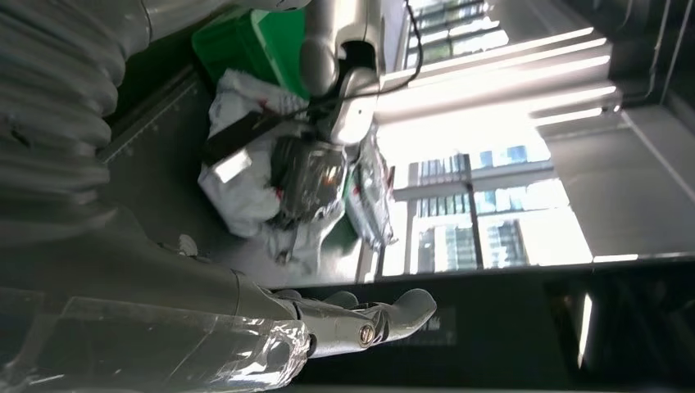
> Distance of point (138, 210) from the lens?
Roughly 381 millimetres from the viewpoint.
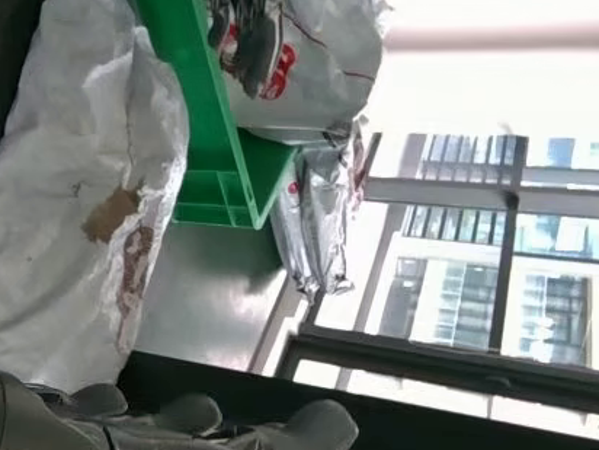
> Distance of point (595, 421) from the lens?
Roughly 2871 millimetres from the viewpoint.
